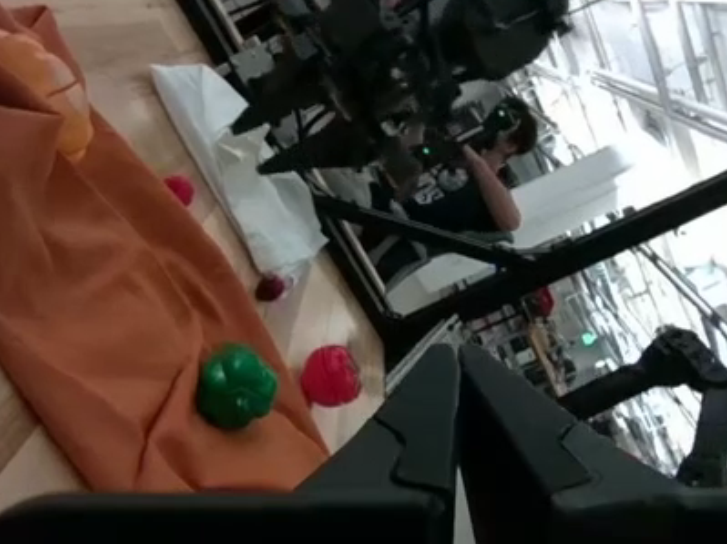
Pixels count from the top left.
1. How far forward of the tool tip is the orange cloth near (102,293), along the tool axis?
1) 129 millimetres
2) 192 millimetres
3) 287 millimetres
2)
2. how far sideways is the orange cloth near (102,293) from the tool tip
1) right 175 millimetres
2) left 175 millimetres
2)
